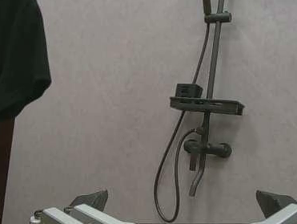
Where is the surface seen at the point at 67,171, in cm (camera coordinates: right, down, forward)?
(-42.7, 31.6, 167.8)

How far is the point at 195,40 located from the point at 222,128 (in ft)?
1.341

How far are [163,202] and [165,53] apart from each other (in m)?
0.676

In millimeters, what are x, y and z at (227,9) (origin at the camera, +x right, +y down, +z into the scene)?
(339, -437, 1331)

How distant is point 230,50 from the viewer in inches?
51.11

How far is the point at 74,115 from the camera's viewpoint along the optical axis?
67.12 inches

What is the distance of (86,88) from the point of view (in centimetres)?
168.1

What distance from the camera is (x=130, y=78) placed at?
5.059 ft

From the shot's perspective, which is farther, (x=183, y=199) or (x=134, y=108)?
(x=134, y=108)

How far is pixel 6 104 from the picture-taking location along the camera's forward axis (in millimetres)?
591

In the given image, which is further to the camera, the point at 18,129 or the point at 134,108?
the point at 18,129

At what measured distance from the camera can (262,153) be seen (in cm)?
117.3

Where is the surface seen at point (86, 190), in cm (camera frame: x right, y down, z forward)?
(-31.1, 39.9, 159.4)

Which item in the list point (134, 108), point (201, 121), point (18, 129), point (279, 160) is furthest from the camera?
point (18, 129)

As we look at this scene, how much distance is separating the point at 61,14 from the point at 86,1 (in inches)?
7.42

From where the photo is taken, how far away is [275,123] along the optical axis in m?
1.163

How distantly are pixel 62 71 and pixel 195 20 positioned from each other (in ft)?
2.666

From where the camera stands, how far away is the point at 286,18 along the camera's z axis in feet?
3.921

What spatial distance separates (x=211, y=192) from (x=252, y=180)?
0.577 feet

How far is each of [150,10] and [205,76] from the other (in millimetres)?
458

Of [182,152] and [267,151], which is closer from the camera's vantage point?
[267,151]

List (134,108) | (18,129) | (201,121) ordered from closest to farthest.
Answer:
1. (201,121)
2. (134,108)
3. (18,129)

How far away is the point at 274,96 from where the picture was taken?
46.36 inches
